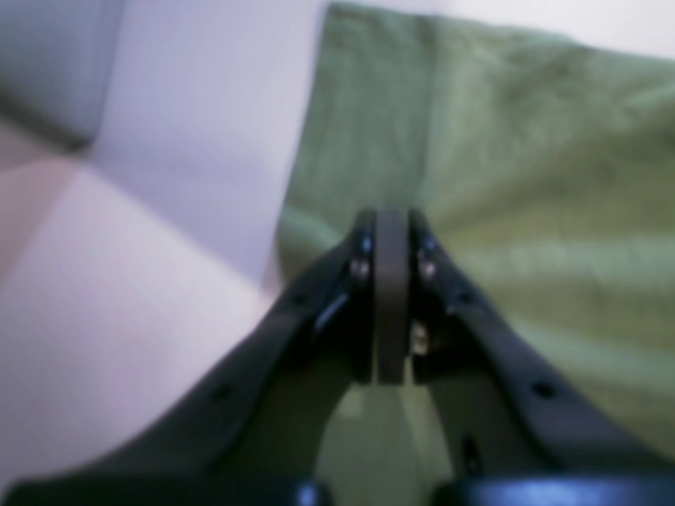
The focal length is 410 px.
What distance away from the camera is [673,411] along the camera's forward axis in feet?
0.430

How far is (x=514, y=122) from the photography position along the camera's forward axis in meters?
0.161

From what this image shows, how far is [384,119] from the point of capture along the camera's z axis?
17.7 centimetres

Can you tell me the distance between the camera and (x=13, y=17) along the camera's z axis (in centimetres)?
18.1

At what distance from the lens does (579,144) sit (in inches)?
5.91

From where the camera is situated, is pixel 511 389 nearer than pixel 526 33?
Yes

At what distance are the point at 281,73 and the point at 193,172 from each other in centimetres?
6.2

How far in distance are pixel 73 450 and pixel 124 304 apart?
2.64 inches

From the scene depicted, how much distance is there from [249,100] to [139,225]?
0.078 m

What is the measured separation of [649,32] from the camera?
150 mm

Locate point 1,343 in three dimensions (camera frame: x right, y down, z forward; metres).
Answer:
(-0.163, 0.044, 0.219)

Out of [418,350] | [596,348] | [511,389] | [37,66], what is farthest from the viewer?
[37,66]

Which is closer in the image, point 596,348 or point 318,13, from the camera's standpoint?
point 596,348

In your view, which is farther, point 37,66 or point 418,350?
point 37,66

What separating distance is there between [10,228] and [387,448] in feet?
0.717

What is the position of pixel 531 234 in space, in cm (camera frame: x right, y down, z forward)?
(7.6, -0.7, 15.4)

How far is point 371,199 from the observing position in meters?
0.174

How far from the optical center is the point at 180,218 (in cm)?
20.0

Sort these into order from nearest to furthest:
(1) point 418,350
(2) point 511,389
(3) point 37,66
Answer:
(2) point 511,389, (1) point 418,350, (3) point 37,66

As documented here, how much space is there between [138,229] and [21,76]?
0.076 meters

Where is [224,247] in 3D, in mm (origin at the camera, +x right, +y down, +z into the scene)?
(-49, -2, 190)

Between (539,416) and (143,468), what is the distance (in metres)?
0.051

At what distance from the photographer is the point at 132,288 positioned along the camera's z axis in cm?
20.1
